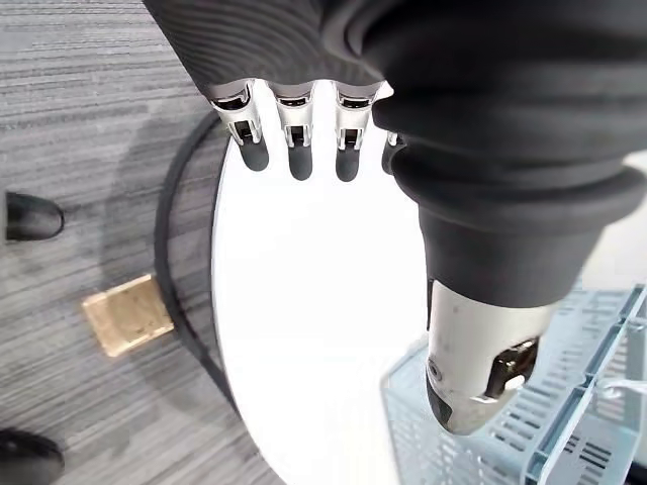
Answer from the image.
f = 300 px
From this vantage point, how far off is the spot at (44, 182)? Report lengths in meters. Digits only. 0.451
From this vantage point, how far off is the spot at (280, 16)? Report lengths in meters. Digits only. 0.067
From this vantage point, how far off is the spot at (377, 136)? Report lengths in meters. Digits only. 0.296
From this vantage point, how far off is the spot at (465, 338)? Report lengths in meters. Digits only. 0.081
